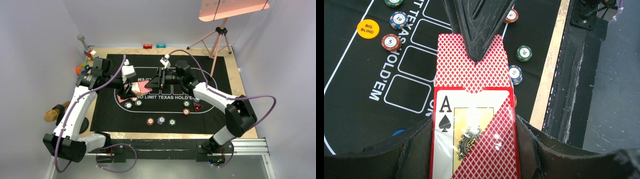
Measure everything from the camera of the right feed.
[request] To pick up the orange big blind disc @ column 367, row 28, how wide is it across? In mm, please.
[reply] roughly 52 millimetres
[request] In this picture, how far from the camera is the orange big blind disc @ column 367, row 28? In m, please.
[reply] roughly 0.386 metres
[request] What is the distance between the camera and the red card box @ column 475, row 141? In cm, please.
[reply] roughly 11.5 centimetres
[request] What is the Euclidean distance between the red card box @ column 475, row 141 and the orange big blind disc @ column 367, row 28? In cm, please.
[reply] roughly 43.2 centimetres
